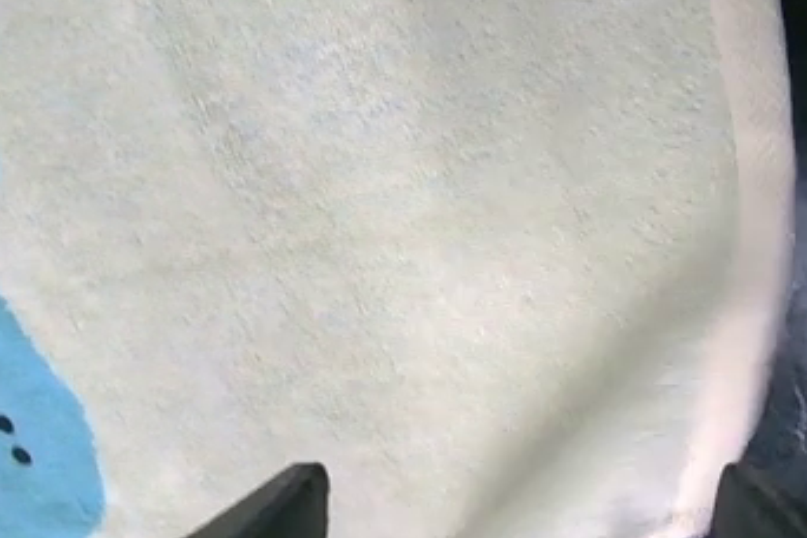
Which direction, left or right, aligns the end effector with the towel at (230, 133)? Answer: left
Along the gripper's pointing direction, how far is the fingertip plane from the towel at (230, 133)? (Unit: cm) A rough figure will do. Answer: 13
